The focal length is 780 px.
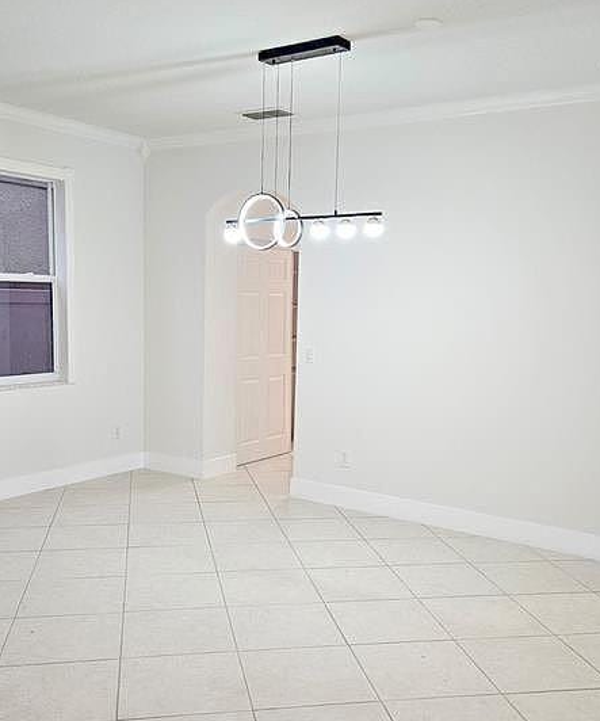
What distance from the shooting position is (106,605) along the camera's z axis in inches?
151

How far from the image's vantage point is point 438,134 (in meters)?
5.15

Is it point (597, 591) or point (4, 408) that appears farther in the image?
point (4, 408)

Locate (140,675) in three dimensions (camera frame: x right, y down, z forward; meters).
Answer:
(-0.65, 1.29, 3.14)

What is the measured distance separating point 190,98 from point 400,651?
351 centimetres

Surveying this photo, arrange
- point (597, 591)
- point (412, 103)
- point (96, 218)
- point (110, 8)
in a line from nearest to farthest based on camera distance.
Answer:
point (110, 8)
point (597, 591)
point (412, 103)
point (96, 218)

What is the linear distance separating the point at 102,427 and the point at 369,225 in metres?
3.03

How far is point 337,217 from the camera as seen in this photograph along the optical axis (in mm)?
4681

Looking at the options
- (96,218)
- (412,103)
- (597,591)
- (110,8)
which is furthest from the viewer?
(96,218)

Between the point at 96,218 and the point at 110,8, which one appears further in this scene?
the point at 96,218

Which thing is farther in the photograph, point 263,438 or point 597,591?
point 263,438

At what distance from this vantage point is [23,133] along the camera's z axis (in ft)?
18.5

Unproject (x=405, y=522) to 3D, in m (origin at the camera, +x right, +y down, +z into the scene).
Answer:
(0.73, 1.12, 5.36)

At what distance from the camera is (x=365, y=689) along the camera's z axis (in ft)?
10.1

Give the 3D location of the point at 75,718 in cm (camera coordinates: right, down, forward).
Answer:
(-82, 131, 281)

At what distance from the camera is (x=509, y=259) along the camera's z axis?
488cm

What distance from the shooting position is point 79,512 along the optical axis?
17.6 feet

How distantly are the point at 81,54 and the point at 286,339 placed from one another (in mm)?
3805

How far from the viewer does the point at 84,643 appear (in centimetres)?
342

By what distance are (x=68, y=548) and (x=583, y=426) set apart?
318 cm

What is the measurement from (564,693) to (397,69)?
3174 mm

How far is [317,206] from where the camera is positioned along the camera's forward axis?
569 cm

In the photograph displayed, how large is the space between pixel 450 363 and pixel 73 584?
2.70 metres
